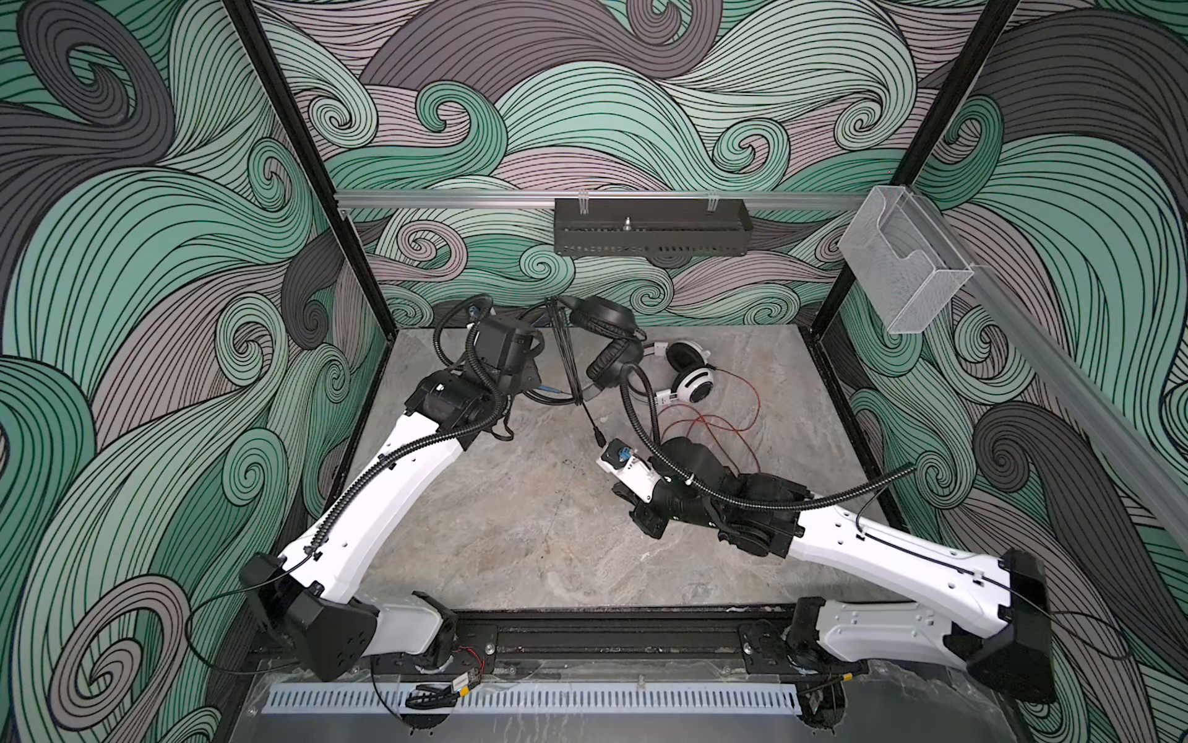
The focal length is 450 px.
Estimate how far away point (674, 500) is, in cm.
58.9
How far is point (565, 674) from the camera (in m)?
0.727
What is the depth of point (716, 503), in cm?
52.1
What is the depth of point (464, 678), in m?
0.709
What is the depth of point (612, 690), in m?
0.716
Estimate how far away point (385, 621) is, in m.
0.509
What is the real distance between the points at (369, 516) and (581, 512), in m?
0.549
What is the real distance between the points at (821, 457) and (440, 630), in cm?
83.2
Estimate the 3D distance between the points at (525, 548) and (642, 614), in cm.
24.4
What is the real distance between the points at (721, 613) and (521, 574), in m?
0.371
